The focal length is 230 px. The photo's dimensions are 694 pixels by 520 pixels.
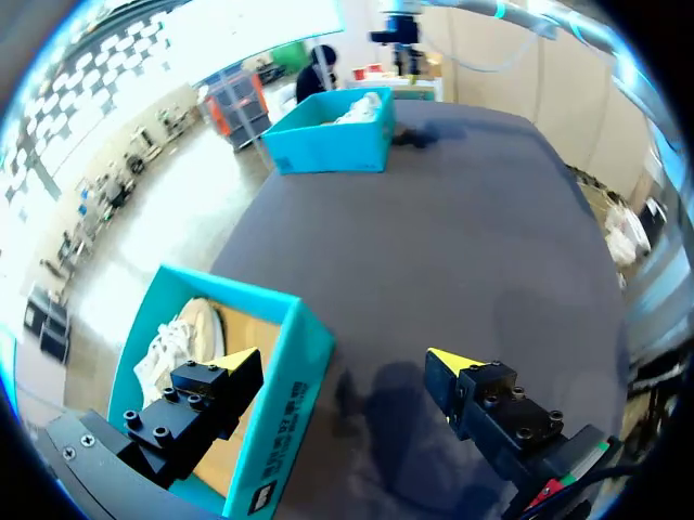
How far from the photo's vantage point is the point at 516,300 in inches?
11.73

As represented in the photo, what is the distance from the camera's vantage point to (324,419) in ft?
0.880

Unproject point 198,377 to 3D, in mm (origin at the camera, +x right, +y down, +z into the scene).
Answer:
(-52, 40, 63)

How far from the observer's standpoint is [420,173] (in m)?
0.505

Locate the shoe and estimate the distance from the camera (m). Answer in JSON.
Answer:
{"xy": [179, 341], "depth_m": 0.276}

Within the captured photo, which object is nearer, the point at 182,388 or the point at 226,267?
the point at 182,388

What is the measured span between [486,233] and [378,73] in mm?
1975

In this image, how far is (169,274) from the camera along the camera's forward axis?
0.321m

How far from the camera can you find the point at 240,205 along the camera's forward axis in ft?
6.599

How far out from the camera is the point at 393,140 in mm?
617

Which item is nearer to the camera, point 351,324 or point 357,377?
point 357,377

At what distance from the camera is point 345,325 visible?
342mm

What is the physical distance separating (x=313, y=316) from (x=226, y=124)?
3223 mm

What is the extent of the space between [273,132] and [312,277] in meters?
0.439

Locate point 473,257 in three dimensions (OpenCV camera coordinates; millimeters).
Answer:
(226, -14, 359)

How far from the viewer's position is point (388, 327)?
327 millimetres

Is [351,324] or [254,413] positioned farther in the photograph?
[351,324]

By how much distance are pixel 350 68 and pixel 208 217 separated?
199.0 centimetres
